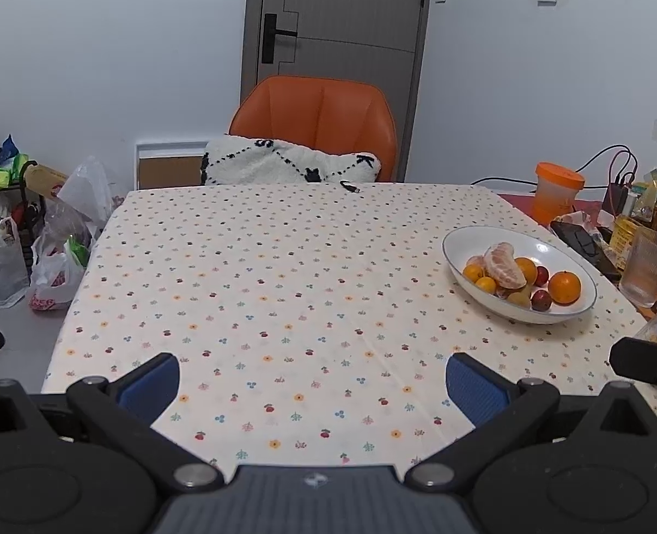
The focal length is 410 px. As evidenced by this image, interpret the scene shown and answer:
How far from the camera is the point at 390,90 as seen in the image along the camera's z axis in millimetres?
1879

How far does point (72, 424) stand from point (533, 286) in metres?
0.510

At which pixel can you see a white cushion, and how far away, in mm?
[286, 163], 1026 mm

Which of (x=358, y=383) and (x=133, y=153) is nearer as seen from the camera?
(x=358, y=383)

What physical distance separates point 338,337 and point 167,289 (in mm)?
185

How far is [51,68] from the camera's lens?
1329 mm

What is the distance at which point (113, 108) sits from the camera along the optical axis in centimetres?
153.0

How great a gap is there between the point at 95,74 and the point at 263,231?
1514 mm

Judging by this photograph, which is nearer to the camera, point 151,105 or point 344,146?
point 344,146

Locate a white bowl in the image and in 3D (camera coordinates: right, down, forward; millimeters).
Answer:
[472, 242], at (191, -32, 516)

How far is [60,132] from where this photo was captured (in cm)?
149.1

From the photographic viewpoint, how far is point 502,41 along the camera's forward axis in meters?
1.265

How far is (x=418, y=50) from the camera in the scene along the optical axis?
1800mm

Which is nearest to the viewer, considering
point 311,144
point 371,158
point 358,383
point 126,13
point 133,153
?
point 358,383

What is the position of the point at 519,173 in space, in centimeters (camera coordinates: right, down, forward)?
(69.0, -33.2, 131.6)

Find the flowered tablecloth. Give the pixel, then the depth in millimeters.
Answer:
(275,278), 444 millimeters

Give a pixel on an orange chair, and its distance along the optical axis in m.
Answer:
(319,120), 1.129 m

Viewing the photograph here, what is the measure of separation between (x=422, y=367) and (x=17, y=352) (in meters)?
1.502

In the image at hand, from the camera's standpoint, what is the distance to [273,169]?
101.7 cm

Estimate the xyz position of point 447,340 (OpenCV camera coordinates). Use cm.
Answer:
(11.5, 7.2, 37.8)

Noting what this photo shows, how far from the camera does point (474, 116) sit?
4.988 ft
